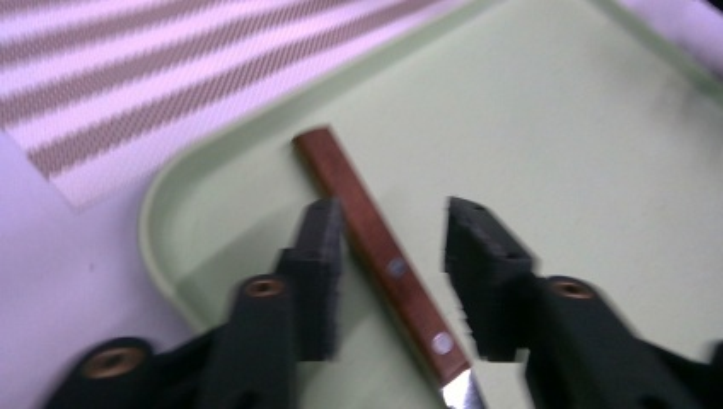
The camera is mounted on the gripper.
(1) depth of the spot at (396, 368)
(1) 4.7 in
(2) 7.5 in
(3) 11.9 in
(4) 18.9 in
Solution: (1) 4.7 in
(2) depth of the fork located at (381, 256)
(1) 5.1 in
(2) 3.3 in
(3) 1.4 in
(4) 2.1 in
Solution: (1) 5.1 in
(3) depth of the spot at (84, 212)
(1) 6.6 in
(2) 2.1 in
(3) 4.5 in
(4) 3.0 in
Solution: (3) 4.5 in
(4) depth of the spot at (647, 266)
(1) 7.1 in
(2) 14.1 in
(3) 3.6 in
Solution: (1) 7.1 in
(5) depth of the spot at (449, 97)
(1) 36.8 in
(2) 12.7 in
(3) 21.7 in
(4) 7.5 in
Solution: (4) 7.5 in
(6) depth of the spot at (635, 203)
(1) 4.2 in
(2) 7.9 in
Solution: (2) 7.9 in
